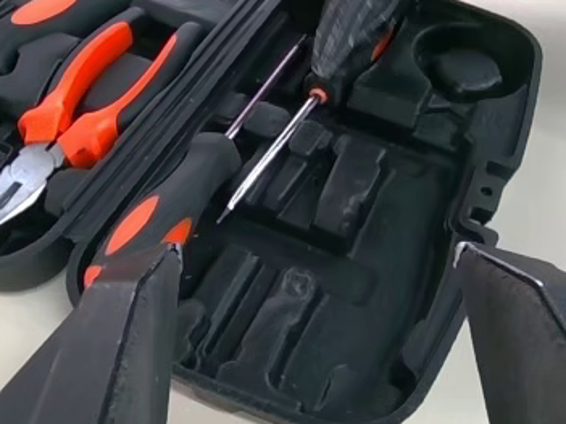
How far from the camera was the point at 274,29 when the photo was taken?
332 millimetres

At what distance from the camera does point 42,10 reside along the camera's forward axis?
12.88 inches

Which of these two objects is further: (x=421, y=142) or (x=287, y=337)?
(x=421, y=142)

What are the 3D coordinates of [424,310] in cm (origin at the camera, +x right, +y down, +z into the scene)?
(5.6, 3.9, 25.0)

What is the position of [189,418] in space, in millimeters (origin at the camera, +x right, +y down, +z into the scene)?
(-36, 80, 242)

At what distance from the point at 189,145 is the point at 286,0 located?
115mm

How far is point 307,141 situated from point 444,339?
0.11 meters

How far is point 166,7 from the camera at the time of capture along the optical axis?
13.30 inches

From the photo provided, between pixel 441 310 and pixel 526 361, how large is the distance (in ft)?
0.54

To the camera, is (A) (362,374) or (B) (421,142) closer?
(A) (362,374)

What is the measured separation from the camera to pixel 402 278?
10.20 inches

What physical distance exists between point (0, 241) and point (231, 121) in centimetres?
11.3

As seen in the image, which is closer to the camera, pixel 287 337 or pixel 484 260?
pixel 484 260

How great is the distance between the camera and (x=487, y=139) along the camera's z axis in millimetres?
293

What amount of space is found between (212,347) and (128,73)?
0.490 ft

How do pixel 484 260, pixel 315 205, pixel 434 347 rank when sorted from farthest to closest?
pixel 315 205 → pixel 434 347 → pixel 484 260

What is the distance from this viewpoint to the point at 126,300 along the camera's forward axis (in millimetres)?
75

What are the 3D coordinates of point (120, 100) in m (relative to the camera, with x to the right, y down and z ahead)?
(-0.074, -0.050, 0.288)

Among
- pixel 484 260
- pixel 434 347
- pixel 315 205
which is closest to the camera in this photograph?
pixel 484 260

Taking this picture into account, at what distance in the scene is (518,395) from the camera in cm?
8.0

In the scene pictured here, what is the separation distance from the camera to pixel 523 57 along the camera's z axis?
12.94 inches

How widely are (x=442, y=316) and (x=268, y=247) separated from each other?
0.07 m

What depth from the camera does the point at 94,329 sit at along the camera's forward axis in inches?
2.79
